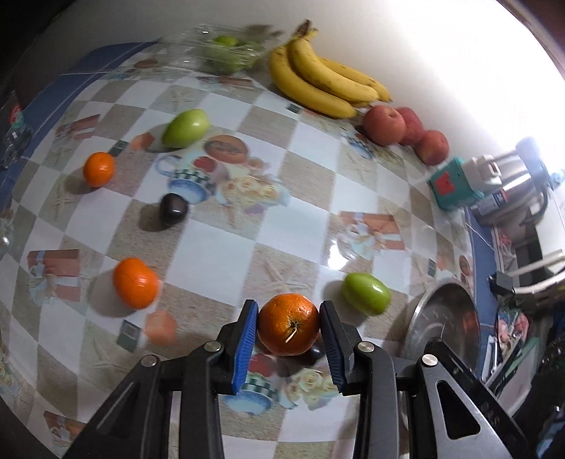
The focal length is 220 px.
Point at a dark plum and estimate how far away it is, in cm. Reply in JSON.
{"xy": [172, 210], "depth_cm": 16.3}
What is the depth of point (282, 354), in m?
0.115
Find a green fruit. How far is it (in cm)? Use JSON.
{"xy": [366, 293], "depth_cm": 18.8}
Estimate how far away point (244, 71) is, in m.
0.278
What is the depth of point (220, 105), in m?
0.234
